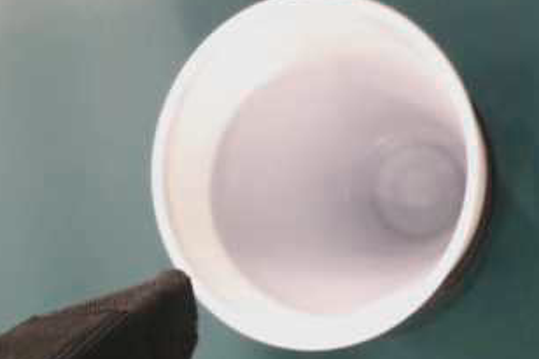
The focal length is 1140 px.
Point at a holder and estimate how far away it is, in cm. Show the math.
Pixel: (475, 232)
Endpoints: (211, 31), (420, 310)
Apparent size = sqrt((420 - 211)**2 + (310 - 31)**2) = 349 px
Actual size ~ 8.1 cm
Distance from the camera = focal length * actual size / apparent size = 1140 * 8.1 / 349 = 26.5 cm
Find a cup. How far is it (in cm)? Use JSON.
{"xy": [319, 170], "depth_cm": 31.2}
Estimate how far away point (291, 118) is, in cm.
29.5
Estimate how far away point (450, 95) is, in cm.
26.3
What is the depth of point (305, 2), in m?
0.255
